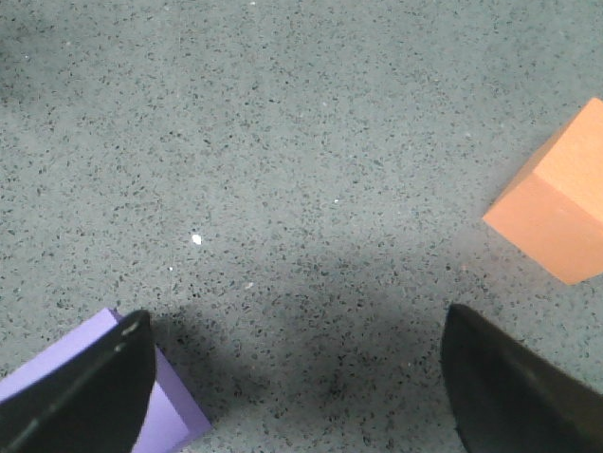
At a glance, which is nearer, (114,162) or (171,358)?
(171,358)

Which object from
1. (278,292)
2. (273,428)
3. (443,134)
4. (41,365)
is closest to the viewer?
(41,365)

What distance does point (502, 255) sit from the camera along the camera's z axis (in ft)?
0.89

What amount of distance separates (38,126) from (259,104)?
133 mm

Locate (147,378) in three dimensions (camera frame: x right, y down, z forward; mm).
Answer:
(-35, 35, 109)

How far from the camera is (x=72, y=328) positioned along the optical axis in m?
0.24

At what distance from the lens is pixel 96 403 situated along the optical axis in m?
0.08

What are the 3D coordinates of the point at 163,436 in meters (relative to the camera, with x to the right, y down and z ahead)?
(-0.050, 0.076, 0.173)

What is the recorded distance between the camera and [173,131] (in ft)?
0.94

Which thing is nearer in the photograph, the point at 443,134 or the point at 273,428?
the point at 273,428

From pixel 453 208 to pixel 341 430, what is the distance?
0.455 feet

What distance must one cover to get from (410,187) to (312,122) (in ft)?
0.24

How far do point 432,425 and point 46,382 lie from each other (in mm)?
202

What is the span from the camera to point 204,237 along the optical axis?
26.3 centimetres

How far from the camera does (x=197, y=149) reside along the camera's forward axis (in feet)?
0.93

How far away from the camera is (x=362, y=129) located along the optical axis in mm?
294

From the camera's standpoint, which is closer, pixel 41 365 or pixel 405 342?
pixel 41 365

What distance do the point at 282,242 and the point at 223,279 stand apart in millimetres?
38

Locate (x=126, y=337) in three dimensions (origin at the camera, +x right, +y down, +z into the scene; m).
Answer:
(-0.036, 0.023, 0.098)

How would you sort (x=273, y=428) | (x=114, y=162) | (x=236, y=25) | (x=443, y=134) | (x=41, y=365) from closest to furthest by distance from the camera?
(x=41, y=365), (x=273, y=428), (x=114, y=162), (x=443, y=134), (x=236, y=25)

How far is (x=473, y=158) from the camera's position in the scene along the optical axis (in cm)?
29.1

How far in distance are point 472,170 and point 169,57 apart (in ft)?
0.68

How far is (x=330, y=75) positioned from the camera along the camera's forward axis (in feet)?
1.01
